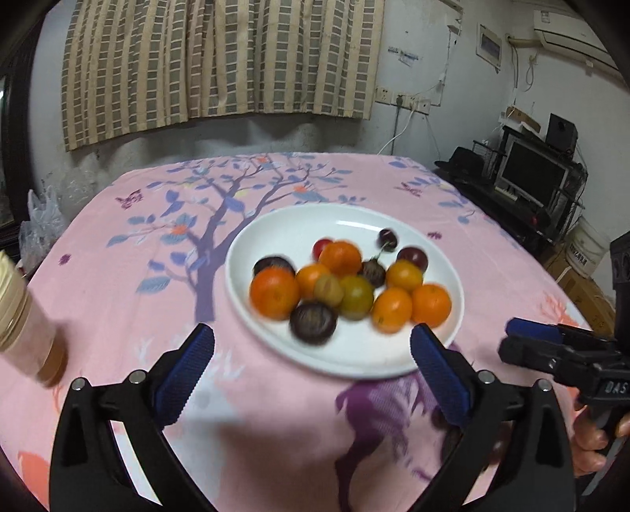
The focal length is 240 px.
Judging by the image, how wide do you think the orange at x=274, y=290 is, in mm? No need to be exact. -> 42 mm.
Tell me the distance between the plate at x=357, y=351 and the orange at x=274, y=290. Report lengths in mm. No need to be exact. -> 88 mm.
